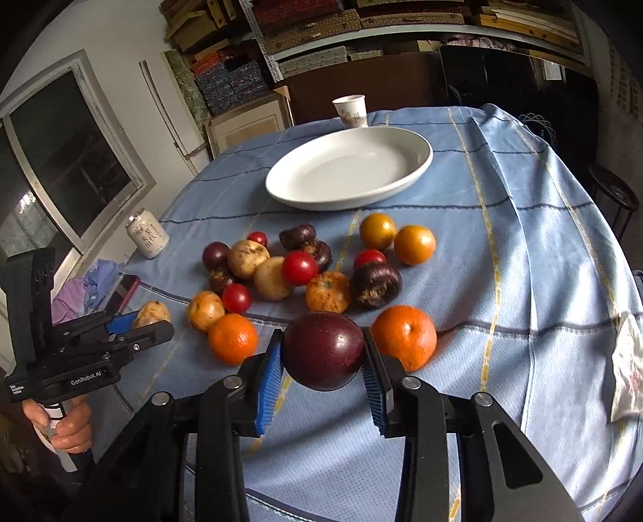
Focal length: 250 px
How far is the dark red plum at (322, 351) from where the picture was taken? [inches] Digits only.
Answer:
3.9
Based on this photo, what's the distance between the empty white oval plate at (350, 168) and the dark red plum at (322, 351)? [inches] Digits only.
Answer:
13.4
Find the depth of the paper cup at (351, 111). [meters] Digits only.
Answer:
0.451
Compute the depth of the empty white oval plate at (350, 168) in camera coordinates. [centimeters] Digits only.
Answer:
37.1
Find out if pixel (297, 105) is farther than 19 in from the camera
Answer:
Yes
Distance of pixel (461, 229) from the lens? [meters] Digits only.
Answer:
0.234
